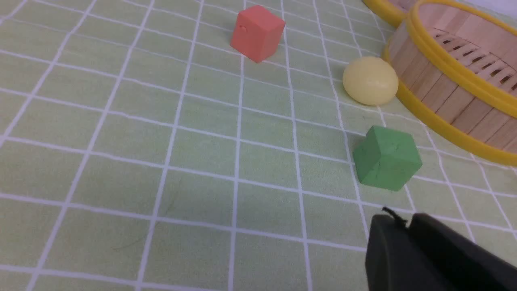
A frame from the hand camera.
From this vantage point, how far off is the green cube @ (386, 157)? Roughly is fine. 27 centimetres
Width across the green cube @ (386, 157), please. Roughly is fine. 5 centimetres
